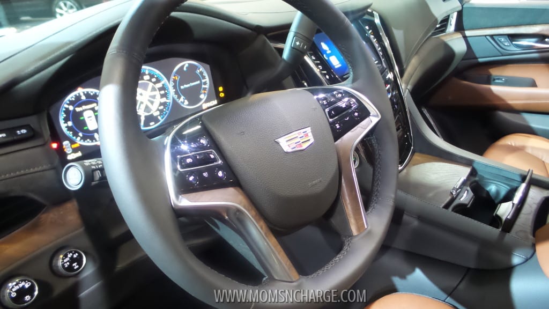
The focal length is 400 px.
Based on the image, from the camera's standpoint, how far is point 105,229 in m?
0.96

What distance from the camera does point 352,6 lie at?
1.48 metres

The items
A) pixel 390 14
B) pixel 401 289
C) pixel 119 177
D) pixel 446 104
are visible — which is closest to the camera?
pixel 119 177

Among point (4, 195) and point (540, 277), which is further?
point (540, 277)

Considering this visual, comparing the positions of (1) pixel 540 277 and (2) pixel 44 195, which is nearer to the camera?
(2) pixel 44 195

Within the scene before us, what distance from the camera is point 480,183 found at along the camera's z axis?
1465mm

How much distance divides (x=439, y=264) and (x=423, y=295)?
16cm

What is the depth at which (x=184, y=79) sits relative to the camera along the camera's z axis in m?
1.10

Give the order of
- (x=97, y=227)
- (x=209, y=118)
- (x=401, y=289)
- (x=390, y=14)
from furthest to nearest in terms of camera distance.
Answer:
1. (x=390, y=14)
2. (x=401, y=289)
3. (x=97, y=227)
4. (x=209, y=118)

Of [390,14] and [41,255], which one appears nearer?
[41,255]

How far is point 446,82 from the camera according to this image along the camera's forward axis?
217cm

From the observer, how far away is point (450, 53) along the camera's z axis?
6.66 ft

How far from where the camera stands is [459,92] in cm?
215

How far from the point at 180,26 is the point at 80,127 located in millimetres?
333

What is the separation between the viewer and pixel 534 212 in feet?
4.14

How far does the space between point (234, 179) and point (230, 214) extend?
0.07 m

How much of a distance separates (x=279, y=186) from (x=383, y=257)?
0.67m

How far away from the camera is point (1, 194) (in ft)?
2.56

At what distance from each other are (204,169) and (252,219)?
0.12 meters

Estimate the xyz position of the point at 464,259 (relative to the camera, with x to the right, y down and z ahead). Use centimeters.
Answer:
(58, 32, 122)

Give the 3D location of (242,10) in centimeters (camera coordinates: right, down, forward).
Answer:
(-10, -46, 126)

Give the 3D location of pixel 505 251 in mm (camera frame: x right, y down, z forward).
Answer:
(678, 284, 1171)

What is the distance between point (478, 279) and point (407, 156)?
0.55 meters
